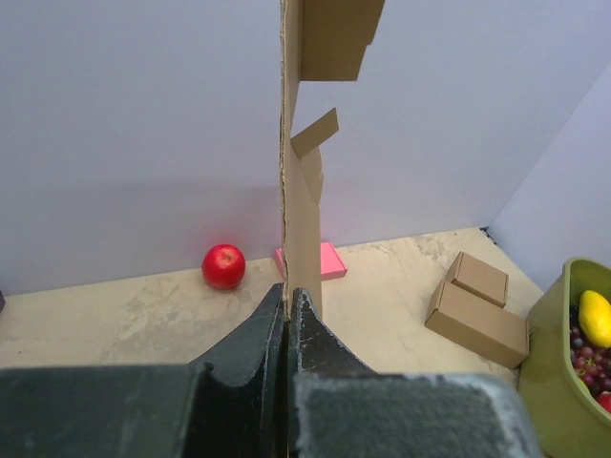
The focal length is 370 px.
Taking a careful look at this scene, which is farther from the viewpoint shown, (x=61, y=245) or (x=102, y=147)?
(x=61, y=245)

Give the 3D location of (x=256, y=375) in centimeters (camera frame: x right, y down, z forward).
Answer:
(-1.0, 2.6, 6.6)

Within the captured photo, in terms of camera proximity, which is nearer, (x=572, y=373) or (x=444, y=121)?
(x=572, y=373)

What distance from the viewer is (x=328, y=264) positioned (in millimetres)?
750

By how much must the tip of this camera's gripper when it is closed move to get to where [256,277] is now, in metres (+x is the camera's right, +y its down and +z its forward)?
(-0.098, 0.062, 0.566)

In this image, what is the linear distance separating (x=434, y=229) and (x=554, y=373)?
0.46m

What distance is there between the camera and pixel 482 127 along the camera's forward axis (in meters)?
0.76

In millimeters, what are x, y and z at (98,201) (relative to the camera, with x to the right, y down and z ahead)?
(-304, -43, 528)

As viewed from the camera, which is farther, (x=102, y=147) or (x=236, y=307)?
(x=236, y=307)

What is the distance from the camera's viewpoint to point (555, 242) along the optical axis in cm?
91.6

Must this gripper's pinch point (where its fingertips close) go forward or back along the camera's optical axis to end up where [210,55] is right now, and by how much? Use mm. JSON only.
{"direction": "forward", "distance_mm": 308}

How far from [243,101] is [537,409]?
0.64 metres

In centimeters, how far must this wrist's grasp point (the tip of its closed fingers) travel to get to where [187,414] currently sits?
11.4

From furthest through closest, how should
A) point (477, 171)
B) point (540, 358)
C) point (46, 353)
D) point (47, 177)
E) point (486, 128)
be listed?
point (477, 171) > point (486, 128) > point (540, 358) > point (46, 353) > point (47, 177)

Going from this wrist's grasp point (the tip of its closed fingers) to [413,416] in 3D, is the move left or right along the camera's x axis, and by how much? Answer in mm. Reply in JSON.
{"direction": "right", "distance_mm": 17}

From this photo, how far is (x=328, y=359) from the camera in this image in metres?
0.08

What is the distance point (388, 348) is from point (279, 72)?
49.1cm

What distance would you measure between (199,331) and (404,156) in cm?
49.1

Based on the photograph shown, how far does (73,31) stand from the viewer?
38.6cm

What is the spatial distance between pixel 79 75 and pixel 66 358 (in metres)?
0.38

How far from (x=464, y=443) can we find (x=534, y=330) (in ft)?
2.64

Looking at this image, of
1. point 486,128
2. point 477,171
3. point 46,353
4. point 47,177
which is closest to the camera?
point 47,177

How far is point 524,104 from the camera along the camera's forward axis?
76.0cm

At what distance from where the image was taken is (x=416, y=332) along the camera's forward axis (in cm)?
71.1

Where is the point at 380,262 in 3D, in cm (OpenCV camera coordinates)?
(15.3, 6.9, 83.1)

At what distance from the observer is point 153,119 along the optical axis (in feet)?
1.58

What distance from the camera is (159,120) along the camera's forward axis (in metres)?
0.49
